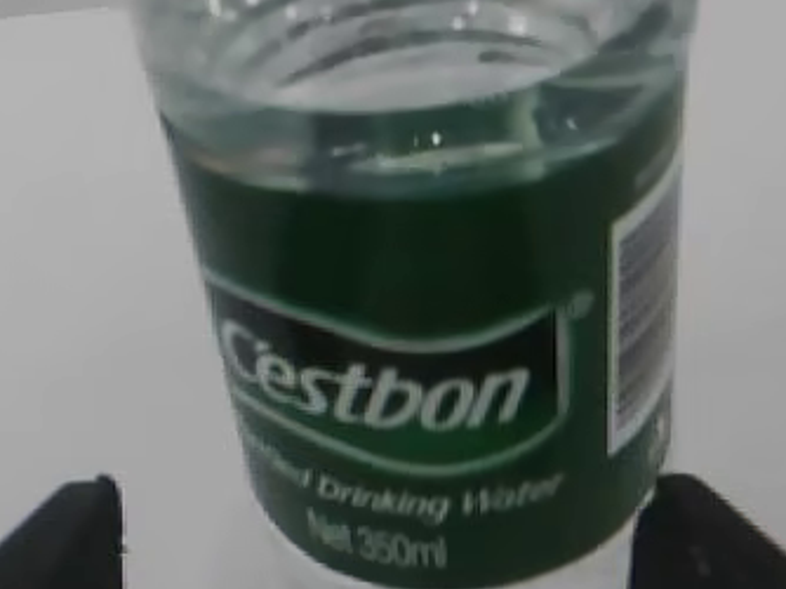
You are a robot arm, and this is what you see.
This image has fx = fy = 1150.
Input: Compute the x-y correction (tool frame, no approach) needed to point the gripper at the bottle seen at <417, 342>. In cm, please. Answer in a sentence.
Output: For a straight-on approach to the bottle seen at <417, 342>, shift the end effector 0.5 centimeters right and 2.0 centimeters up.
